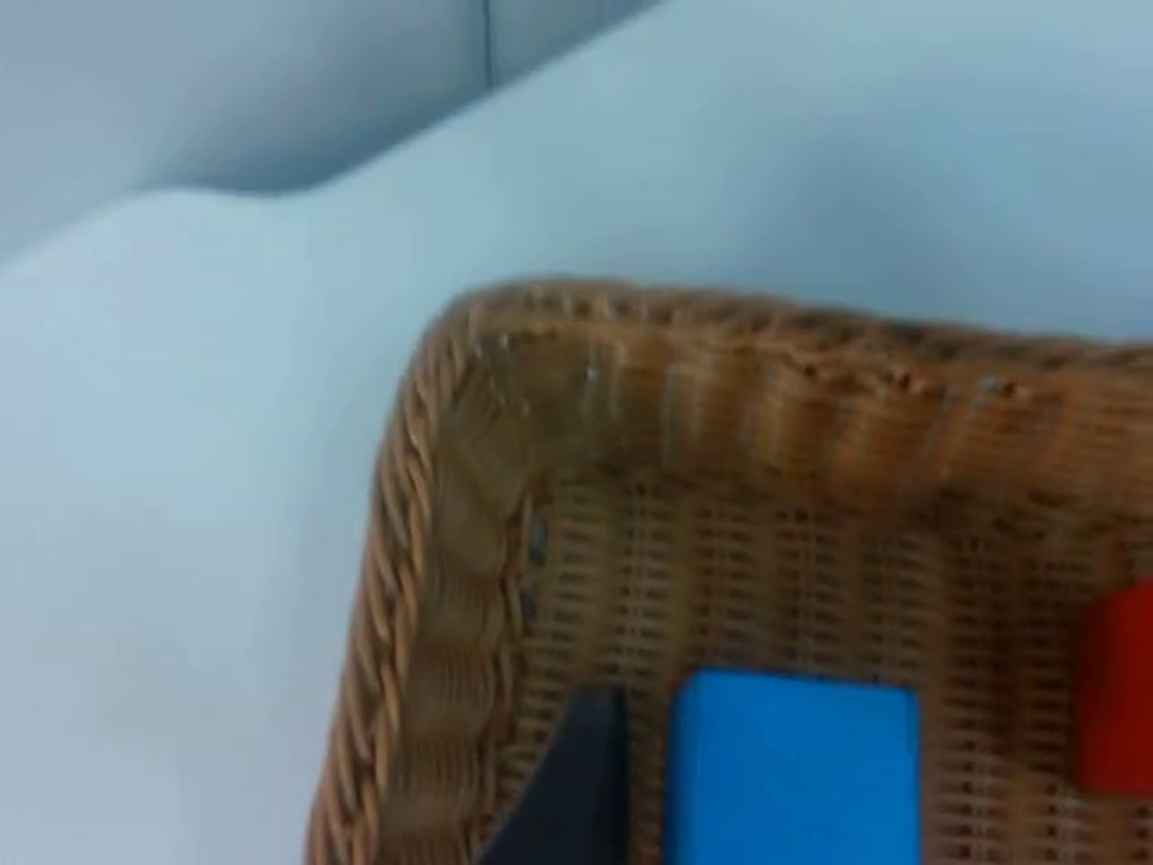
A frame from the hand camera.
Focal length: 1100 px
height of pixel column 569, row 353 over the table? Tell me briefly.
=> It's 54 mm up.
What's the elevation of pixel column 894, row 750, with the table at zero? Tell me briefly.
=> It's 62 mm up.
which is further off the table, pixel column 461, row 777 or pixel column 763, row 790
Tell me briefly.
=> It's pixel column 763, row 790.
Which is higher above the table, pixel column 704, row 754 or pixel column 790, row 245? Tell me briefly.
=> It's pixel column 704, row 754.
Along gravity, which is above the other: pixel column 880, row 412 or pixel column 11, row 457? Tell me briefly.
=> Pixel column 880, row 412 is higher.
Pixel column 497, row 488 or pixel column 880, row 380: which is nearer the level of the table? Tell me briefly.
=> Pixel column 497, row 488 is lower.
